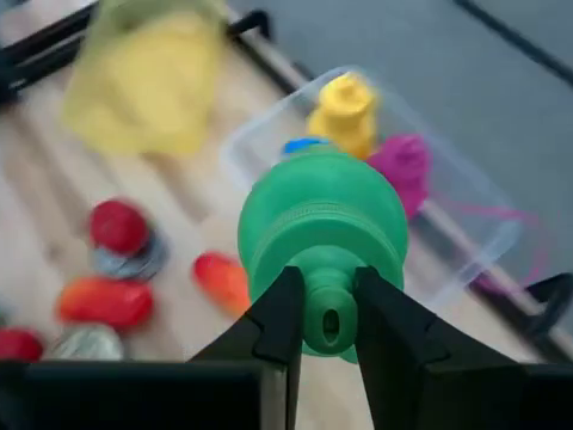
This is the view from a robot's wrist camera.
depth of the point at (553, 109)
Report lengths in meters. 1.603 meters or so.
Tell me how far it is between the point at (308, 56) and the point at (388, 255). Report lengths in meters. Around 1.812 meters, point to point.
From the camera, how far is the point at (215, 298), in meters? I'd estimate 0.443 meters.
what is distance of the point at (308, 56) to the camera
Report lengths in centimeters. Somewhere near 177.5 centimeters.
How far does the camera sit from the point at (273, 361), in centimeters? Roughly 5.8 centimeters from the viewpoint.
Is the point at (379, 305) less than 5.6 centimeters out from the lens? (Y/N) N
